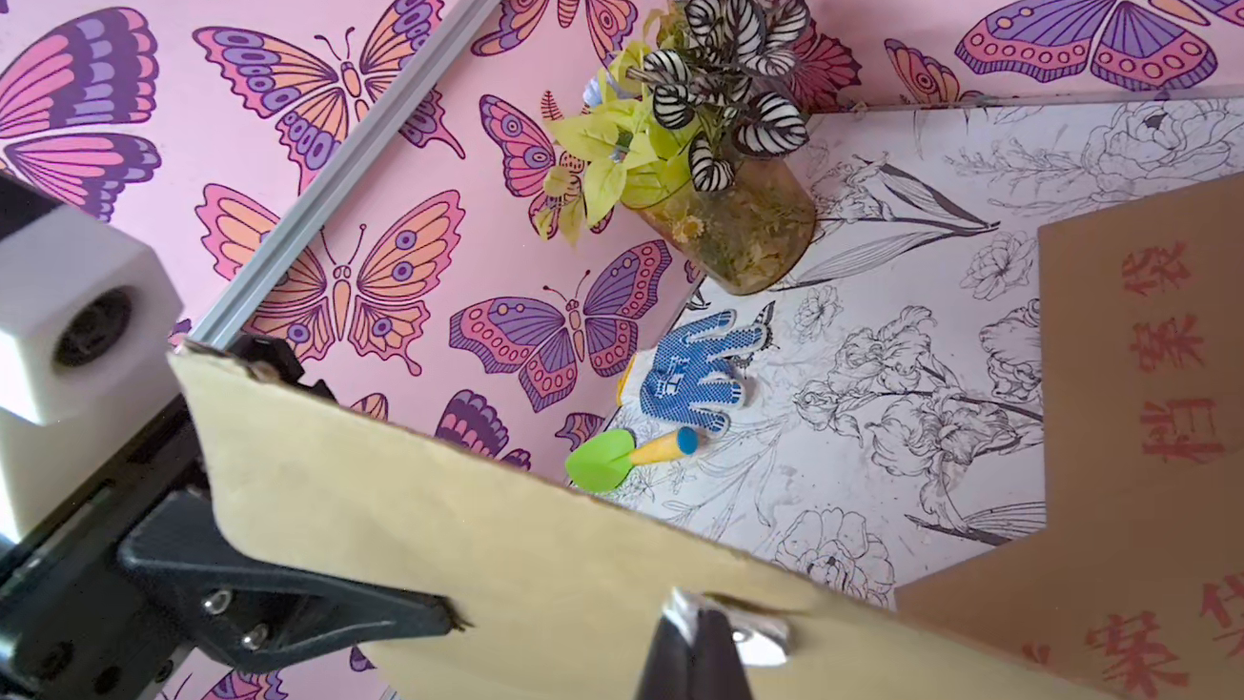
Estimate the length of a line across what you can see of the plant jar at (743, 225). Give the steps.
True span ≈ 14.8 cm
Opposite edges: (687, 256), (807, 192)
Apparent span = sqrt((807 - 687)^2 + (256 - 192)^2) = 136 px
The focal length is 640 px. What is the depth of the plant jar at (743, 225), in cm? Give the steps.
Depth = focal length * true span / apparent span = 640 * 14.8 / 136 = 69.6 cm
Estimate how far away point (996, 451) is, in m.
0.45
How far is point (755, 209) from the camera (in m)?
0.68
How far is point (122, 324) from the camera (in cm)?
14.6
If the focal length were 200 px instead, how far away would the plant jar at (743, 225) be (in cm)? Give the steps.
Depth = focal length * true span / apparent span = 200 * 14.8 / 136 = 21.8 cm
